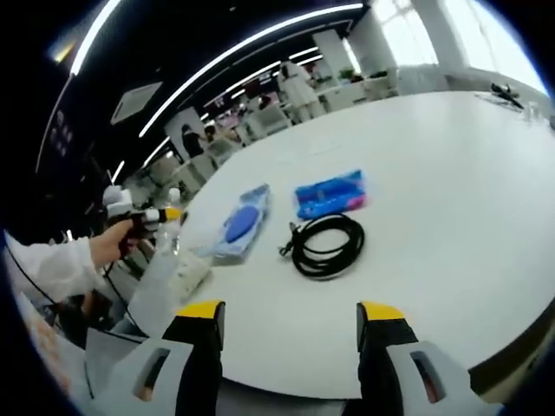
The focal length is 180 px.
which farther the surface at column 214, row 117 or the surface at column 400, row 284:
the surface at column 214, row 117
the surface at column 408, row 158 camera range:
0.33 m
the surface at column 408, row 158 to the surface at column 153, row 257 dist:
0.88 m
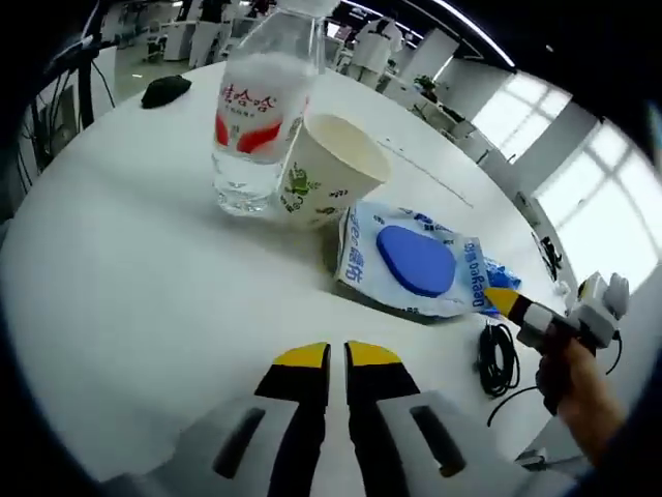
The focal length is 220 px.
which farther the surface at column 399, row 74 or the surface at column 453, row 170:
the surface at column 399, row 74
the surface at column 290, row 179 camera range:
0.15 m
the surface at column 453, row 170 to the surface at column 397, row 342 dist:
0.57 m
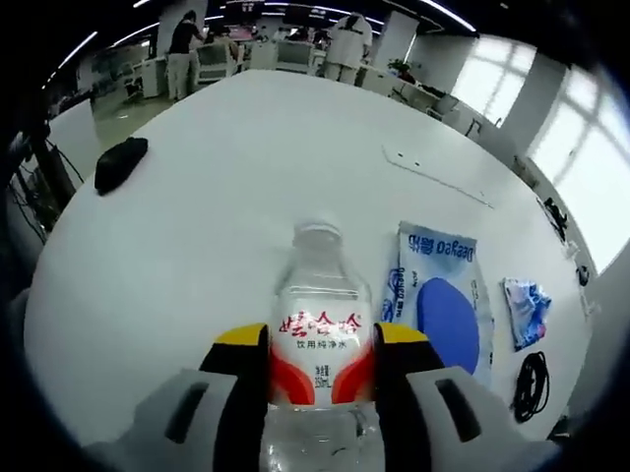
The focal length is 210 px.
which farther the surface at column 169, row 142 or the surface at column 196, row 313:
the surface at column 169, row 142
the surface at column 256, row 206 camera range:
0.19 m
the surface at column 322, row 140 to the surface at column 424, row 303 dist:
0.26 m
